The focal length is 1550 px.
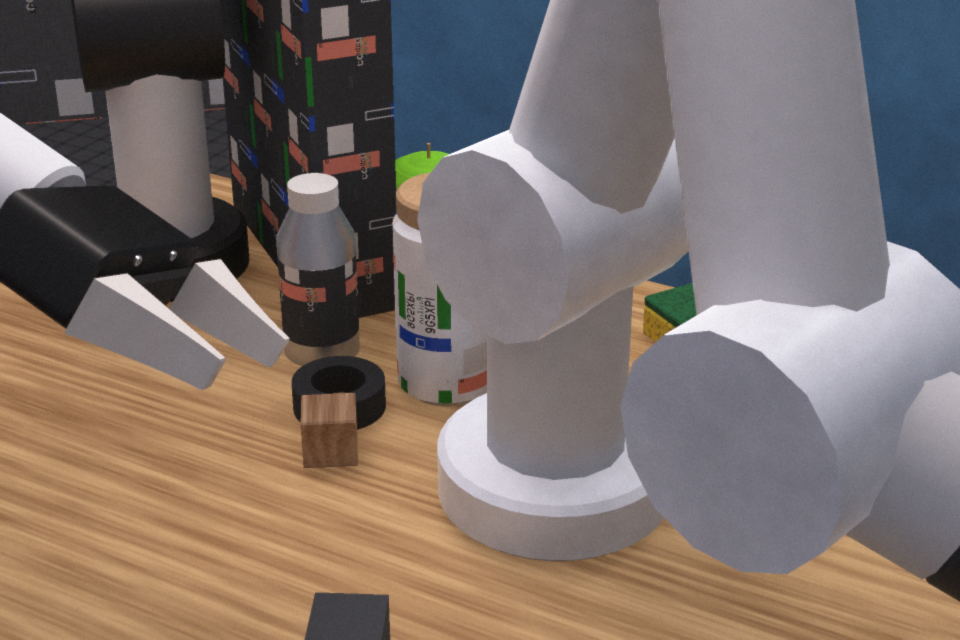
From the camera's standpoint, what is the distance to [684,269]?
1422mm

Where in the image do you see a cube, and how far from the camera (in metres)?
(329,430), 0.847 metres

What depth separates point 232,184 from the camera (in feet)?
3.744

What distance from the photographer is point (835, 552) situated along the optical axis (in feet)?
2.602

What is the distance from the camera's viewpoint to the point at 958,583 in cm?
55.7

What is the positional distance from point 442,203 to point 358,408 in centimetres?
19.2

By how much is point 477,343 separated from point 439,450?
96 mm

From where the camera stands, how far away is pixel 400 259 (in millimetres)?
875

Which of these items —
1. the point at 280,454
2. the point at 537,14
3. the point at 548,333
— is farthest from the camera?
the point at 537,14

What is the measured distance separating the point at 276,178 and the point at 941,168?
56.4cm

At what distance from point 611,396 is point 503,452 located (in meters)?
0.065

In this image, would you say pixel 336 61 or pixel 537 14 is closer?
pixel 336 61

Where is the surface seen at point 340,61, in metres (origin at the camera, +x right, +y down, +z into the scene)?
(-0.083, -0.154, 0.918)

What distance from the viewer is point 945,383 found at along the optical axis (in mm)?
560

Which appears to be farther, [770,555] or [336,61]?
[336,61]

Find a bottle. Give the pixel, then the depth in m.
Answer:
[317,272], 0.920 m

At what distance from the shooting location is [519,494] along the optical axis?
77.8 centimetres

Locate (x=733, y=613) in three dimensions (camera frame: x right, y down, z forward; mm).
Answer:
(123, 143, 752)

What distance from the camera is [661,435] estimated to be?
0.574 metres
